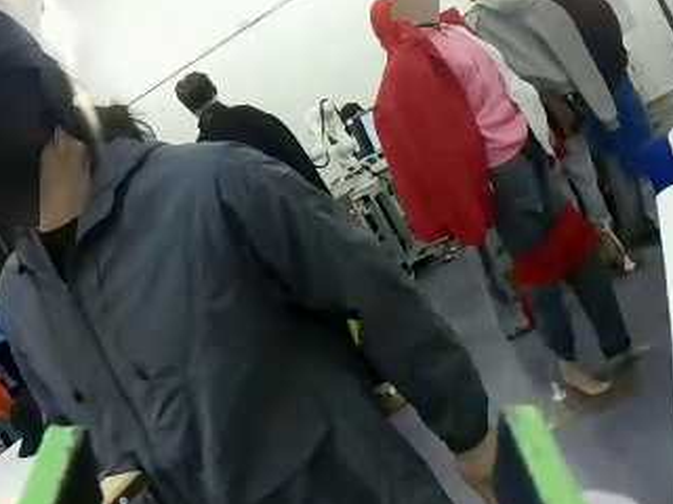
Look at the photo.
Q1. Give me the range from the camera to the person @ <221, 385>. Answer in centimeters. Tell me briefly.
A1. About 77 cm.

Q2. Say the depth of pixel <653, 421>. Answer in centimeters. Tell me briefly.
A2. Its depth is about 210 cm.

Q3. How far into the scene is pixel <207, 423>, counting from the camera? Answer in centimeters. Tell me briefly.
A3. Estimated at 77 cm.

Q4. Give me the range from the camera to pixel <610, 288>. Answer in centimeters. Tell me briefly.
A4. Pixel <610, 288> sits about 246 cm away.

